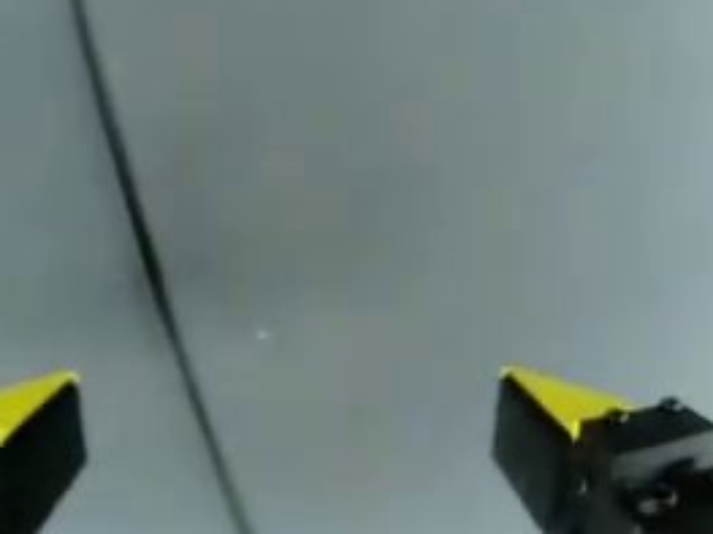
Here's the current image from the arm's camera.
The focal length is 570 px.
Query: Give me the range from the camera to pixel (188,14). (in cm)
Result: The camera is 16.5 cm from pixel (188,14).
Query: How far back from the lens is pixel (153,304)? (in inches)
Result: The depth is 7.5 in.
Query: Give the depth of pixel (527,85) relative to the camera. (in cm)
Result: 19.2 cm, roughly.
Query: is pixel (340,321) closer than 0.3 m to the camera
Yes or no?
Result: yes
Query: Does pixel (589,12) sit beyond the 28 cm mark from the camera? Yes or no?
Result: no
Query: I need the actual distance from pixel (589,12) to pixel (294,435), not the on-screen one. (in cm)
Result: roughly 19.3 cm
